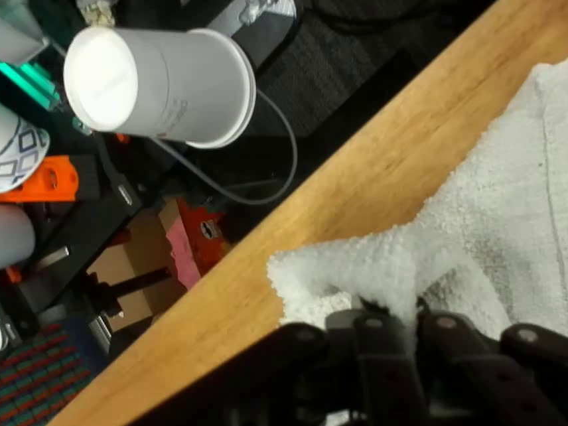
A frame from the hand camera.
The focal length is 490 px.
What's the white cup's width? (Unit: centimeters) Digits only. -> 6.7
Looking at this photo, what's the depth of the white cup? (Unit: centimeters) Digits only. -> 29.5
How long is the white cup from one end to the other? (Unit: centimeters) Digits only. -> 13.6
